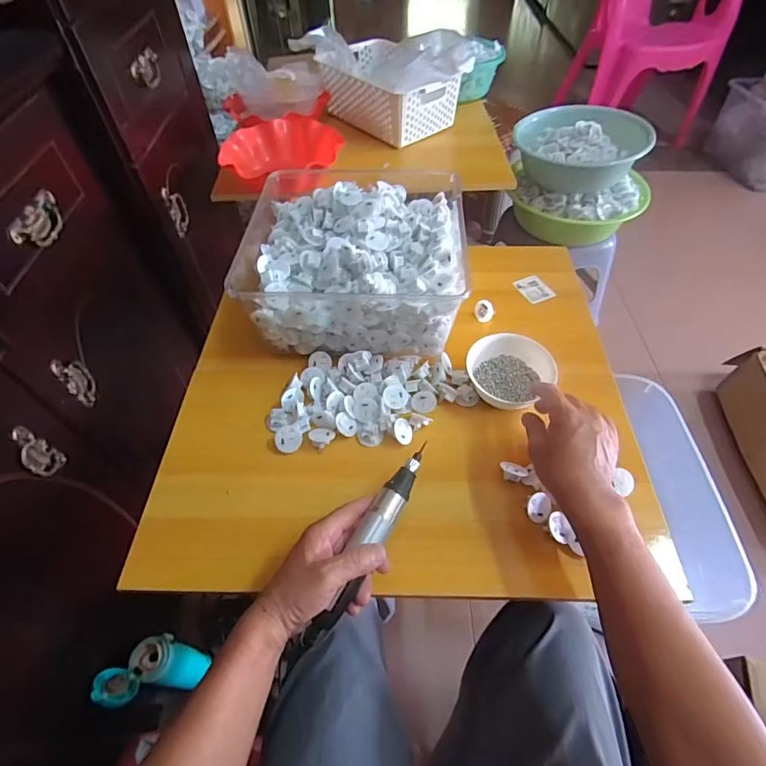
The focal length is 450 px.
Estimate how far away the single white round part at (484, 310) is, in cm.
71.6
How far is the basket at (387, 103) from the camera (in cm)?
100.2
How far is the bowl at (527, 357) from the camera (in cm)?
60.9
